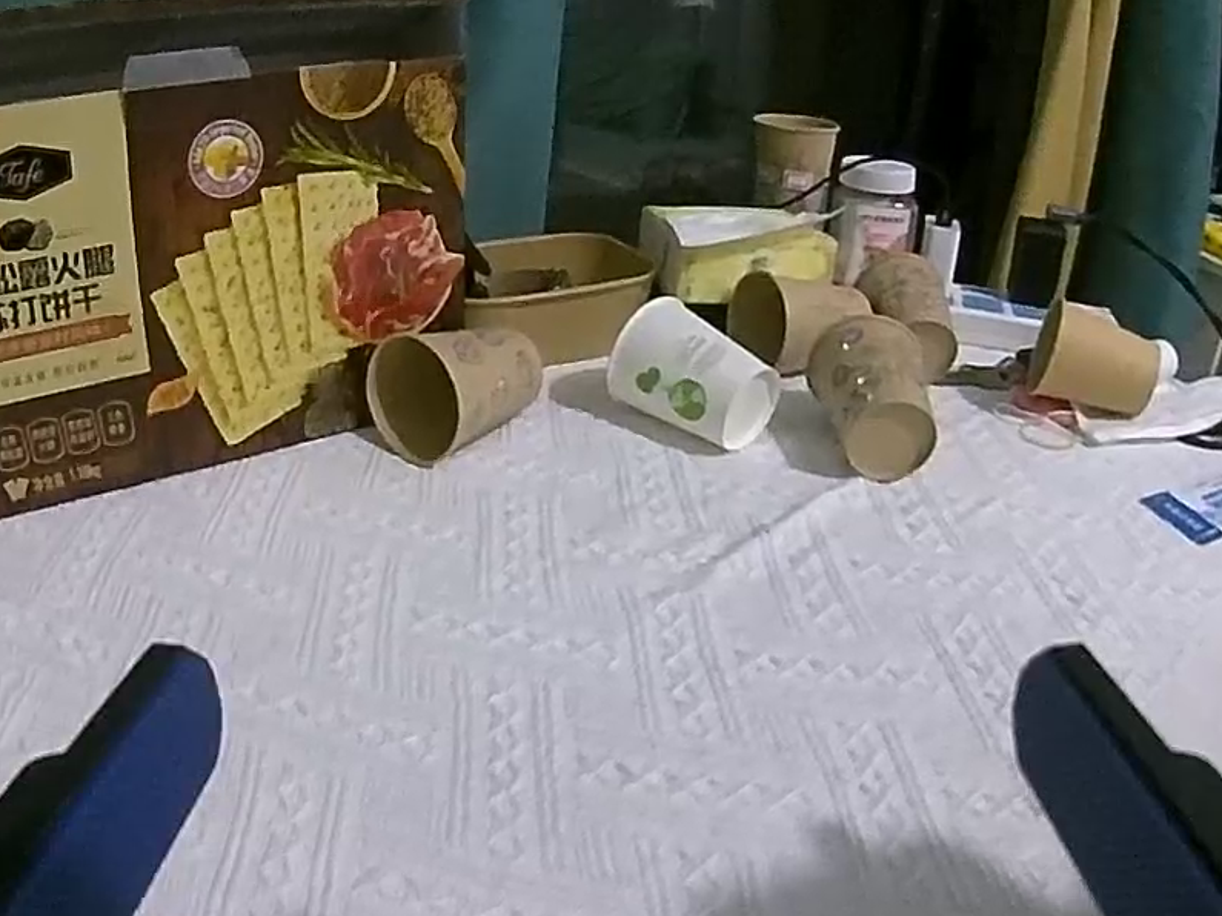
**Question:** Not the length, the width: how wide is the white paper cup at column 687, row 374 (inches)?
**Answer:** 2.4 inches

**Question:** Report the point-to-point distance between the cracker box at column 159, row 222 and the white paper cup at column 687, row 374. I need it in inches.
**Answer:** 11.9 inches

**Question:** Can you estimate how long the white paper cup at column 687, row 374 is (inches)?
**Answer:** 4.0 inches

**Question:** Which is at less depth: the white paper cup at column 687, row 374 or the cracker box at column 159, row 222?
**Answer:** the cracker box

